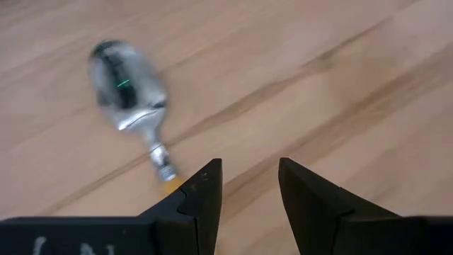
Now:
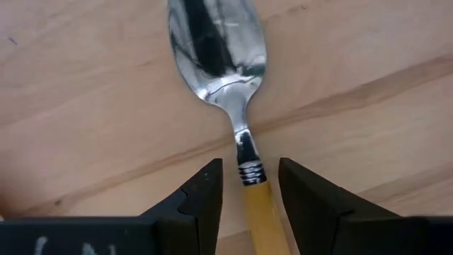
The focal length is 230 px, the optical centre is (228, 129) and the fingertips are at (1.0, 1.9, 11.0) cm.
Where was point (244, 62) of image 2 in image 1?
[150, 102]
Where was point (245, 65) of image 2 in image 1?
[151, 104]
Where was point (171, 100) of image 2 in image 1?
[96, 138]
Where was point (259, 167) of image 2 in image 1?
[169, 170]
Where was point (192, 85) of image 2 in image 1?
[114, 122]
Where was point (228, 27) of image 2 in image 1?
[138, 78]
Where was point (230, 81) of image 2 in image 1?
[143, 114]
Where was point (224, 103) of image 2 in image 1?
[140, 131]
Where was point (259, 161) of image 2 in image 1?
[170, 165]
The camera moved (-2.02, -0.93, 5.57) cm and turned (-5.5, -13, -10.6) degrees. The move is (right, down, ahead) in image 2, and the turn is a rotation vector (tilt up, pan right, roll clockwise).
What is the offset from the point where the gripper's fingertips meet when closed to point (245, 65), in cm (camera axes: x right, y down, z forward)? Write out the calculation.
In image 1: (151, 104)
Lens distortion: small
Corrected for the turn = (151, 104) rotated by (5.5, 13, 10.6) degrees = (212, 74)
Shift in x = 212 - 245 = -33 px
Pixels from centre = 212 - 228 = -16 px
Depth = (focal length · move right - pixels from centre · move ahead) / shift = (230 · (-2.02) - (-16) · 5.57) / (-33) = (-464.6 - (-89.12)) / (-33) = -375.48 / (-33) = 11.4 cm
Right of the camera = (x - centre x) · depth / focal length = (245 - 228) · 11.4 / 230 = 0.8 cm
Down from the camera = (y - centre y) · depth / focal length = (65 - 129) · 11.4 / 230 = -3.2 cm
From the fingertips = (right, down, depth) - fingertips = (0.8, -3.2, 11.4) - (1.0, 1.9, 11.0) = (-0.2, -5.1, 0.4) cm
Between the fingers? no
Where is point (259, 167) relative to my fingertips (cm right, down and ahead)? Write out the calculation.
In image 1: (169, 170)
Lens distortion: small
Corrected for the turn = (169, 170) rotated by (5.5, 13, 10.6) degrees = (218, 140)
Shift in x = 218 - 259 = -41 px
Pixels from centre = 218 - 228 = -10 px
Depth = (focal length · move right - pixels from centre · move ahead) / shift = (230 · (-2.02) - (-10) · 5.57) / (-41) = (-464.6 - (-55.7)) / (-41) = -408.9 / (-41) = 10.0 cm
Right of the camera = (x - centre x) · depth / focal length = (259 - 228) · 10.0 / 230 = 1.3 cm
Down from the camera = (y - centre y) · depth / focal length = (167 - 129) · 10.0 / 230 = 1.7 cm
From the fingertips = (right, down, depth) - fingertips = (1.3, 1.7, 10.0) - (1.0, 1.9, 11.0) = (0.3, -0.2, -1.0) cm
Between the fingers? yes
